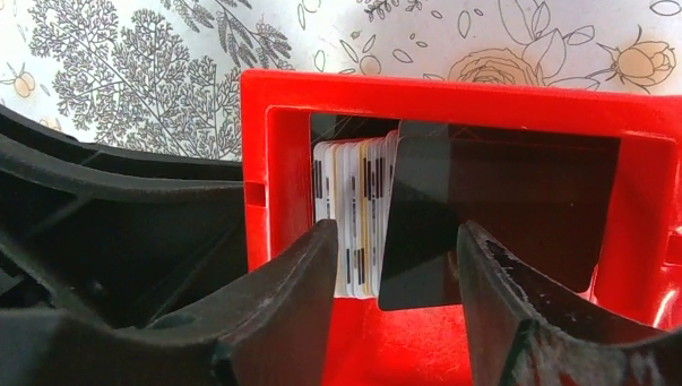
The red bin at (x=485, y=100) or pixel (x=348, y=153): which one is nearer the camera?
The red bin at (x=485, y=100)
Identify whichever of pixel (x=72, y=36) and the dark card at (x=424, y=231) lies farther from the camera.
Pixel (x=72, y=36)
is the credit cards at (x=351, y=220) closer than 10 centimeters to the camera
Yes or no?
No
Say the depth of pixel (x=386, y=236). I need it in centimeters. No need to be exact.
16 centimeters
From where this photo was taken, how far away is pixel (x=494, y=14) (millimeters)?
176 millimeters
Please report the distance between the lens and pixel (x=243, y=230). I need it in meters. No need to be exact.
0.17 meters
